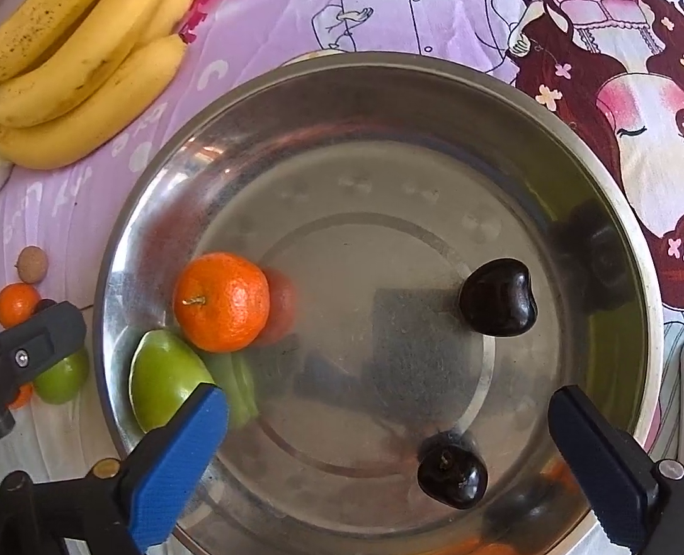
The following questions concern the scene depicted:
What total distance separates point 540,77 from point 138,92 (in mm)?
221

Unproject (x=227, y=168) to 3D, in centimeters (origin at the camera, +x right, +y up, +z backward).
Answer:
(-5.3, 4.9, -16.6)

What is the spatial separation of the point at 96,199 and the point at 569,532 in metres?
0.29

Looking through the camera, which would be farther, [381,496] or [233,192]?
[233,192]

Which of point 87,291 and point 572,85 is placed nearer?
point 572,85

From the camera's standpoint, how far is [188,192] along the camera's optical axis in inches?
6.48

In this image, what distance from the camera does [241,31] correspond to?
192 mm

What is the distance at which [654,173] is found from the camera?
0.13 metres

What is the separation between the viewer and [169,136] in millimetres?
187

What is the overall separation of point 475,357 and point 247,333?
9.1 cm

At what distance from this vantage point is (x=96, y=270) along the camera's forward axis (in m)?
0.19

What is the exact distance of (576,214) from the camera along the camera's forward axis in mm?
126

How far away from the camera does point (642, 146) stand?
0.439 ft

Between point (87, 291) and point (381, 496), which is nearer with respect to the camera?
point (381, 496)

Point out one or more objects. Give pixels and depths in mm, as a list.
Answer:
- green fruit [165, 388]: 141 mm
- steel bowl [618, 220]: 111 mm

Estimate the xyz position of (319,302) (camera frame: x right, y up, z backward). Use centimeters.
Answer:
(-1.0, -1.1, -16.4)

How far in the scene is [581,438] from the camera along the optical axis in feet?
0.25

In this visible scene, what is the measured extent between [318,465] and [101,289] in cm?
12.5
